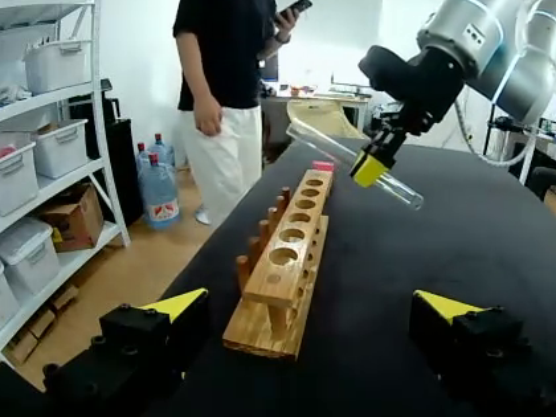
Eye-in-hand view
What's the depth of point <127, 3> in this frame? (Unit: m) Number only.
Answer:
1.45
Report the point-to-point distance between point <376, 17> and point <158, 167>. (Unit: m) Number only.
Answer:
2.47
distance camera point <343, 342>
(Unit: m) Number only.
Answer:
0.23
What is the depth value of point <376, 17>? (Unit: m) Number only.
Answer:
2.21
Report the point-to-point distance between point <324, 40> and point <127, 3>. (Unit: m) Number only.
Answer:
1.96
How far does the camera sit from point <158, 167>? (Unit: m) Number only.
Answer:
1.66
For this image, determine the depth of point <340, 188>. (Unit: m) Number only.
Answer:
0.54
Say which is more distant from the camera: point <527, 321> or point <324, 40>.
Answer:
point <324, 40>
